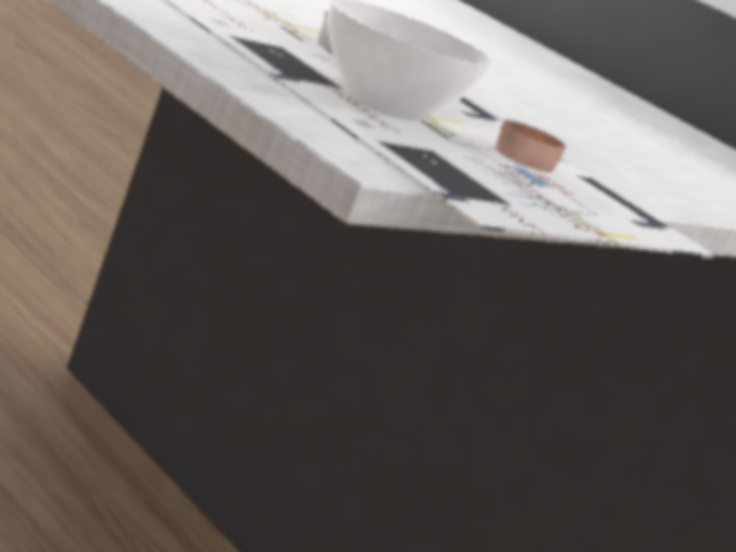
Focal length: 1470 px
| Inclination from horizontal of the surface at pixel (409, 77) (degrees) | 63 |
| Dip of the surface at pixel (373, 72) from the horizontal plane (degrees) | 58 |
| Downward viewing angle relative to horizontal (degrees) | 18 |
